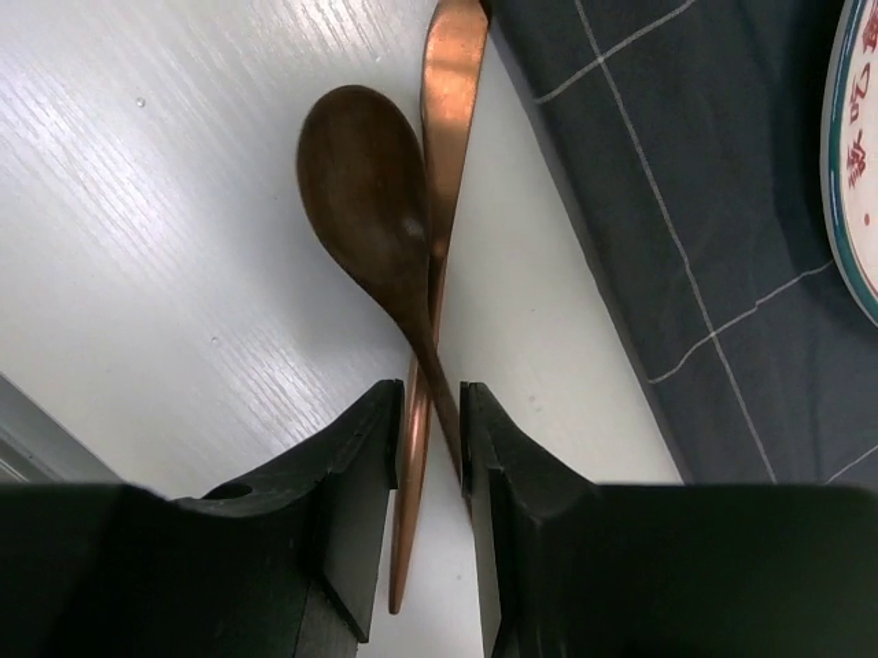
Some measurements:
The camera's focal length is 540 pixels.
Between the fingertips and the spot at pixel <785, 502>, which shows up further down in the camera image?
The spot at pixel <785, 502>.
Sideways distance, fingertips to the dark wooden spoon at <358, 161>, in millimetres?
left by 15
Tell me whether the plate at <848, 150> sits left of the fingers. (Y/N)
N.
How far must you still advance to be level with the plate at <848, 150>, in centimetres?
5.5
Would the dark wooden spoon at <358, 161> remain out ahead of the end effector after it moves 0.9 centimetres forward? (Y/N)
Y.
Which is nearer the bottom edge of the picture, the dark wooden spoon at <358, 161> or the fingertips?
The fingertips.
